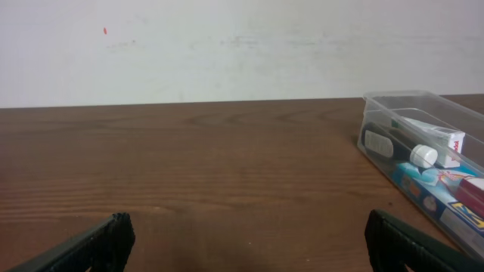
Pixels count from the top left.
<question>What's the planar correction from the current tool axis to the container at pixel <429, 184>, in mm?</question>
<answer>Right: 240 millimetres, down: 122 millimetres</answer>
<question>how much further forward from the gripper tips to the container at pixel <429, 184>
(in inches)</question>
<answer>7.3 inches</answer>
